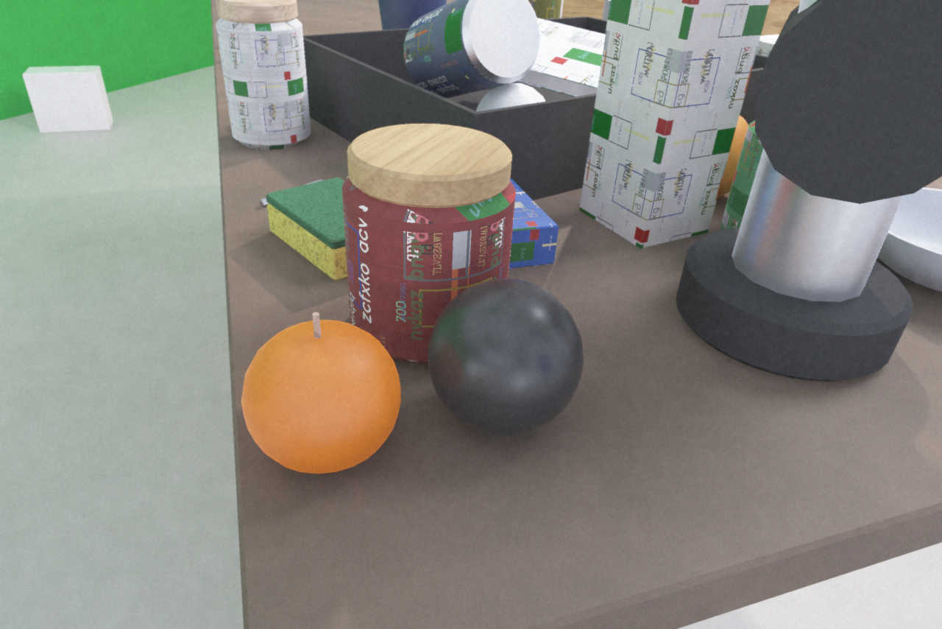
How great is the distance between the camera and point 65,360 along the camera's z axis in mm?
1405

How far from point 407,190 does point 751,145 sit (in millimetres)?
266

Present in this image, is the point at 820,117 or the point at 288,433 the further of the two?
the point at 820,117

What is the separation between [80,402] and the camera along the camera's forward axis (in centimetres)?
129.6

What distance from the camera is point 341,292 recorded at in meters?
0.383

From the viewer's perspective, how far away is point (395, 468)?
0.269m

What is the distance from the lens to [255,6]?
1.698ft

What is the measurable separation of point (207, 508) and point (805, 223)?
3.448 ft

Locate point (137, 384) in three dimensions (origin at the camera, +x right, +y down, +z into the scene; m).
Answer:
(-0.689, 0.145, 1.350)

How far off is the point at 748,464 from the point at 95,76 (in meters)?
2.964

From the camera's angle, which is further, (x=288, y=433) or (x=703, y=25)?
(x=703, y=25)

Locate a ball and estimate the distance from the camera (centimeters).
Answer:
(505,356), 24.8 centimeters

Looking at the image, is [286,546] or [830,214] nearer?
[286,546]

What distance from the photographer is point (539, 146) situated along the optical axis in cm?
49.1

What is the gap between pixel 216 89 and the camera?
744 mm

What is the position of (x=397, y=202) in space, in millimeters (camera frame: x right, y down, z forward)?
(-32, -48, 281)

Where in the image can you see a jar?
(264,72)

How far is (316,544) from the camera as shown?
23.5cm

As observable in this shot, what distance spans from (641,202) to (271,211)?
24.7 centimetres
